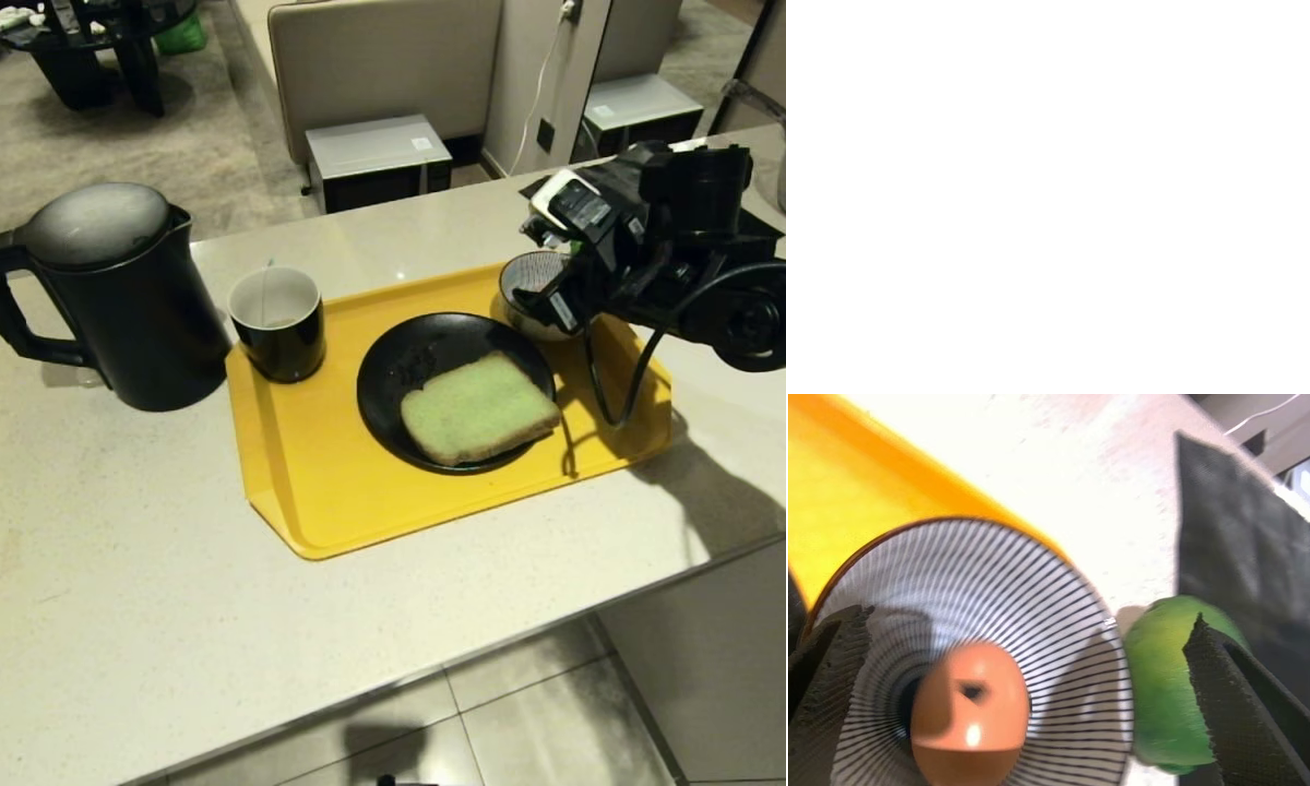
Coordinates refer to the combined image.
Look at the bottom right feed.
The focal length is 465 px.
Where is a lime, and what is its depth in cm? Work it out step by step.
Pixel: (1161, 682)
Opposite edges: (1180, 595), (1198, 766)
Span in pixels = √((1198 - 1180)² + (766 - 595)²) = 172 px
Real span ≈ 8.0 cm
Distance from the camera = focal length × real span / span in pixels = 465 × 8.0 / 172 = 21.6 cm
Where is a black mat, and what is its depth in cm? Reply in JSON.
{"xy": [1270, 574], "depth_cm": 34.4}
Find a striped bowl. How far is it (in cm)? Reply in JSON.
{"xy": [1073, 720], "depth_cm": 17.3}
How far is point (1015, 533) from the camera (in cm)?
15.9
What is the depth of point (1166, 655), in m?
0.20
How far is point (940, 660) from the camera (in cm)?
16.4
